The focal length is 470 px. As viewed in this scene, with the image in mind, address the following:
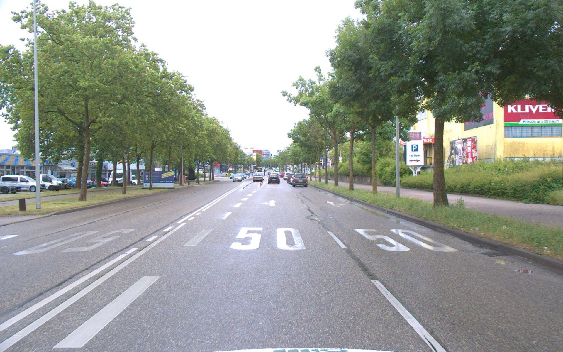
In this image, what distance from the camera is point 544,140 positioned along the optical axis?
46373 millimetres

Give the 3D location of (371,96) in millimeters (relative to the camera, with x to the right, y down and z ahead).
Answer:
(3303, -2853, 18393)

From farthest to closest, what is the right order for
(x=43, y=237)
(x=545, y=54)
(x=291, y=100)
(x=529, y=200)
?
(x=291, y=100) > (x=529, y=200) > (x=545, y=54) > (x=43, y=237)

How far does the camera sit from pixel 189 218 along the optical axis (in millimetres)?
16381

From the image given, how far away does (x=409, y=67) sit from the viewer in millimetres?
15192

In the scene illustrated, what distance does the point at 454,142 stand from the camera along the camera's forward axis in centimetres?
5261

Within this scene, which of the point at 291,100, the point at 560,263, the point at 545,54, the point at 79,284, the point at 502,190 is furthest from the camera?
the point at 291,100

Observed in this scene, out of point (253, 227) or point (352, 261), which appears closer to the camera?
point (352, 261)

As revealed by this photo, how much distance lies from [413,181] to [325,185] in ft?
40.0

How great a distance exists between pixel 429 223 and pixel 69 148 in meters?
41.3

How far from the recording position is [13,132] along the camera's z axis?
4377 cm

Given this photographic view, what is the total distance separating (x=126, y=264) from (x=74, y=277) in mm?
1053

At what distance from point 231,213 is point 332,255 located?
30.8 feet

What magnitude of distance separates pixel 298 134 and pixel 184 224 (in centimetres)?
4988

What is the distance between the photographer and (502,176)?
24220 mm

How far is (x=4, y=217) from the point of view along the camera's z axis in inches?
768

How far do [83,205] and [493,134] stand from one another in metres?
38.9

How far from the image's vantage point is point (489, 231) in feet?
37.4

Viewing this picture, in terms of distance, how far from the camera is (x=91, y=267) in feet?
25.1

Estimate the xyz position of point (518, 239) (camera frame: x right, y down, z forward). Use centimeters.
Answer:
(492, 134, 1004)

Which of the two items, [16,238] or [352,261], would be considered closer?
[352,261]

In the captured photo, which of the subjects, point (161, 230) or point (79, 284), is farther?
point (161, 230)

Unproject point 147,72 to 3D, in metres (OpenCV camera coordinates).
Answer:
(-8.08, -5.58, 27.59)
